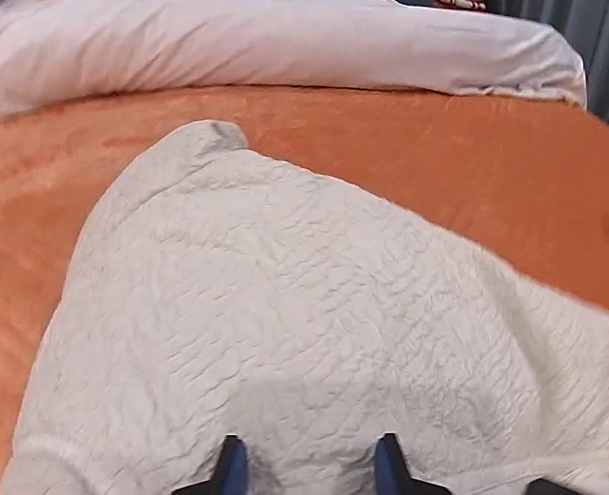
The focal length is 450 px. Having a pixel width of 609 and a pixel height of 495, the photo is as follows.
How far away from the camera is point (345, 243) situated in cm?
18.5

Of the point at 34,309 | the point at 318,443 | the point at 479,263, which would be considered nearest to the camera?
the point at 318,443

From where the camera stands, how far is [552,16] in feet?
4.86

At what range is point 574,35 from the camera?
1395 millimetres

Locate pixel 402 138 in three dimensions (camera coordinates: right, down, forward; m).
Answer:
(0.141, -0.162, 0.640)

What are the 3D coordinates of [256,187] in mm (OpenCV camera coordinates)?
(-22, -28, 206)

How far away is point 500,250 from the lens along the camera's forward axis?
1.403 feet

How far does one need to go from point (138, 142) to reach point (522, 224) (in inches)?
19.94

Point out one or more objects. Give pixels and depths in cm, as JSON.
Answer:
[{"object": "pale pink duvet", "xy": [200, 36], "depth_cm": 73.6}]

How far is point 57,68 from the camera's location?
710mm

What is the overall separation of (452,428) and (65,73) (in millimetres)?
861

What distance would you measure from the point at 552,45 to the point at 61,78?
44.89 inches

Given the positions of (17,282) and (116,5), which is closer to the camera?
(17,282)

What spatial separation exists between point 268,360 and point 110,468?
2.47 inches

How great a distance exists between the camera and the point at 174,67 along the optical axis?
758 millimetres

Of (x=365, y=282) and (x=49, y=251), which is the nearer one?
(x=365, y=282)

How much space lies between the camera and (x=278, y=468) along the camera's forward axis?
0.12 m

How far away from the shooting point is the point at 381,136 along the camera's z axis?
2.100 ft
